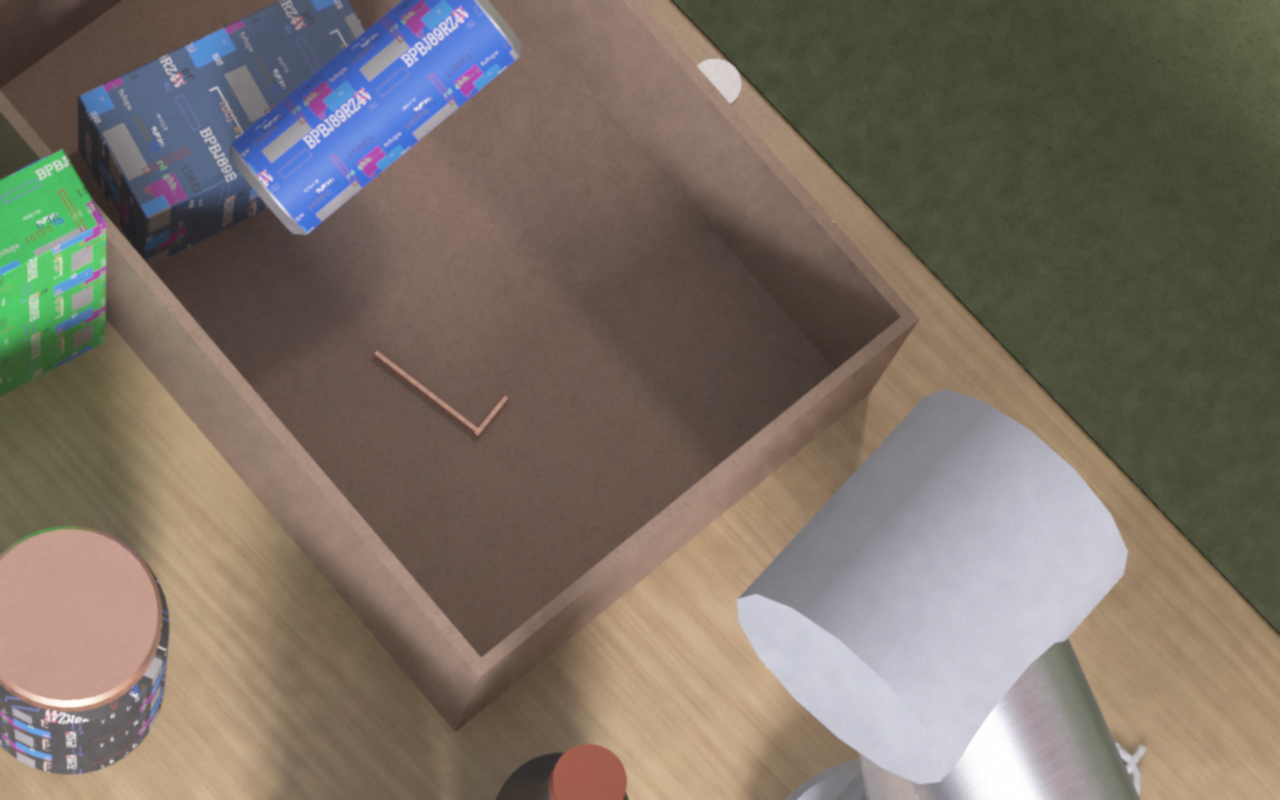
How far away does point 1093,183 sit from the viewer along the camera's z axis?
236.0 cm

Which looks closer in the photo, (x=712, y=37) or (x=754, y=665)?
(x=754, y=665)

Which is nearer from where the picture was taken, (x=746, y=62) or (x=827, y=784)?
(x=827, y=784)

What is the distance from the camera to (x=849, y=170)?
2.64 m

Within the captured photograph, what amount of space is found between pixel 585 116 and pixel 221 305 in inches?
7.89

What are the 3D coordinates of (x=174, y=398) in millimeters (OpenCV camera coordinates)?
(-217, -1, 1829)

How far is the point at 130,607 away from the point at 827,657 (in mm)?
387

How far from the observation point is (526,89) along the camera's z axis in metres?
1.90

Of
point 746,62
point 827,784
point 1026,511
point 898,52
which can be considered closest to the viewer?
point 1026,511

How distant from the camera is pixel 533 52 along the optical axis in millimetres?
1901

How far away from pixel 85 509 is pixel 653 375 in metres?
0.28

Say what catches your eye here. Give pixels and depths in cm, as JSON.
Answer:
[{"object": "hex key", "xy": [442, 403], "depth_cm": 184.1}, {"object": "jar", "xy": [79, 650], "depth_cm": 164.9}]

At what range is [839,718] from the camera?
4.714 feet

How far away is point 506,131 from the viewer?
188.7 centimetres

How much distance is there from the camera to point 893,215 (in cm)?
263.3

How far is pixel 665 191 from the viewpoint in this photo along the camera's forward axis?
74.39 inches

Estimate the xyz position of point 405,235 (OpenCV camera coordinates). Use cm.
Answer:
(-11.2, -7.8, 186.6)

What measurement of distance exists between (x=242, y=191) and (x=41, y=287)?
14.4 cm
